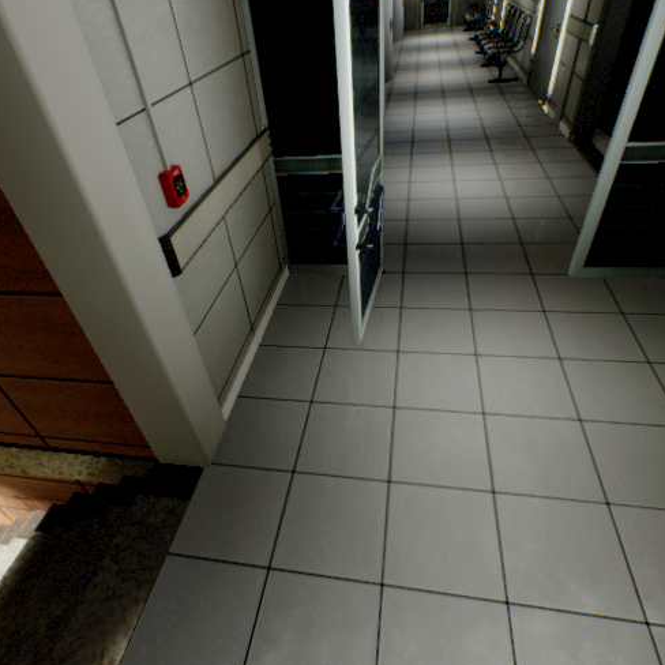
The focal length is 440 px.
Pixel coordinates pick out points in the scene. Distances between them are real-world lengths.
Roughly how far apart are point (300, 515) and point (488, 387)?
53.1 inches

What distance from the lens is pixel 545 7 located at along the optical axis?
733cm

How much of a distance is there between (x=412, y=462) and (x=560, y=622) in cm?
88

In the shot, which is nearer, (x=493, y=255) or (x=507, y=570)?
(x=507, y=570)

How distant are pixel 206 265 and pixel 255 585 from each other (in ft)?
5.15

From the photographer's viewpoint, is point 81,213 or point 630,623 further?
point 630,623

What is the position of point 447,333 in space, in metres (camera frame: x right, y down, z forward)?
(0.80, 0.01, 3.06)

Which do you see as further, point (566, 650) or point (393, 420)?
point (393, 420)

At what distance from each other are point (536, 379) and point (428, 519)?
1171 millimetres

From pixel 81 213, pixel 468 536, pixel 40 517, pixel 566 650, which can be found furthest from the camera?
pixel 40 517

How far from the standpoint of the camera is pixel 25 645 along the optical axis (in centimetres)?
200

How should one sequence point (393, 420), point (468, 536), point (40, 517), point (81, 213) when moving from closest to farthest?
point (81, 213)
point (468, 536)
point (393, 420)
point (40, 517)

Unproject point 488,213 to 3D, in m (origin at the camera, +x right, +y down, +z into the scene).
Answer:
(1.54, -1.17, 4.45)

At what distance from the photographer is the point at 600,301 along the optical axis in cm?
320

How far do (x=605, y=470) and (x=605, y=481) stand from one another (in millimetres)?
64

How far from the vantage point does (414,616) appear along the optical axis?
5.58 ft

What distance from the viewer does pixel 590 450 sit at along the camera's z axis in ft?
7.37

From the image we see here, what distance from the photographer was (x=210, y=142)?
2328mm

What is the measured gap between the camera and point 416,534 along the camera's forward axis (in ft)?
6.43

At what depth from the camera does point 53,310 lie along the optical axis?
5.84ft

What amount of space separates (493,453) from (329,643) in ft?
3.98

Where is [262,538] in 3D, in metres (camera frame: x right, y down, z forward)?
(-0.33, 0.97, 1.99)

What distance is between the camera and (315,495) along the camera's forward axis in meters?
2.15
